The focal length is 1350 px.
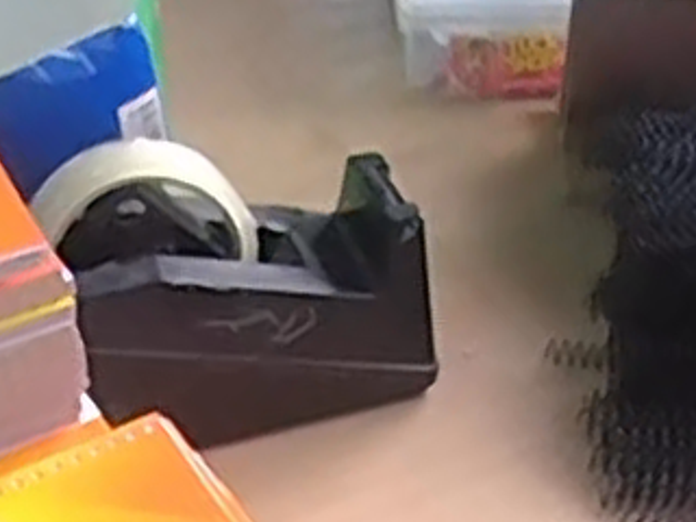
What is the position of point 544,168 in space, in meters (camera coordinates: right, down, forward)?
(0.110, -0.052, 0.753)

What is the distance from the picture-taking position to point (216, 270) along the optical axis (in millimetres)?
548

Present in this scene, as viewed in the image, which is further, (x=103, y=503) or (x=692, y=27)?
(x=692, y=27)

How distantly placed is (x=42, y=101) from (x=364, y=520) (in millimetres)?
217

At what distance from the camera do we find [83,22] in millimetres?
738

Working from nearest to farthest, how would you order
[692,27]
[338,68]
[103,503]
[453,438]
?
[103,503] < [453,438] < [692,27] < [338,68]

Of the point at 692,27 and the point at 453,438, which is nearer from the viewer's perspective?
the point at 453,438

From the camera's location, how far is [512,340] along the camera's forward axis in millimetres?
636

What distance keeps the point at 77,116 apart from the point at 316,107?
0.269 m

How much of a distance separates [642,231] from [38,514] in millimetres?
300

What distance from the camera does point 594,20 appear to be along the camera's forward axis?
71.0 centimetres

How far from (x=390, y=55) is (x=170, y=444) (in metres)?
0.469

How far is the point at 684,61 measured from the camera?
69.4cm

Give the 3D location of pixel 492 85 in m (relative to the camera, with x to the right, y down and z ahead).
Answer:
(0.088, -0.107, 0.822)

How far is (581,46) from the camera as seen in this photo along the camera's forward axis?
2.384 feet

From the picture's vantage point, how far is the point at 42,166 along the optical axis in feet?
1.881

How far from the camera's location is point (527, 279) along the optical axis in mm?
676

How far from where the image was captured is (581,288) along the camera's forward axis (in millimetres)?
662

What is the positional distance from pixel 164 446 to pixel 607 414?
0.219 m

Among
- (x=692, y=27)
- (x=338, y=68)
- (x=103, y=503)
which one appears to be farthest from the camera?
(x=338, y=68)

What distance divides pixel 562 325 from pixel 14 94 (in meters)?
0.269

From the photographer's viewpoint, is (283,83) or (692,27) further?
(283,83)

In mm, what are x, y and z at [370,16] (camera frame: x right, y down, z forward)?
(16, -164, 915)
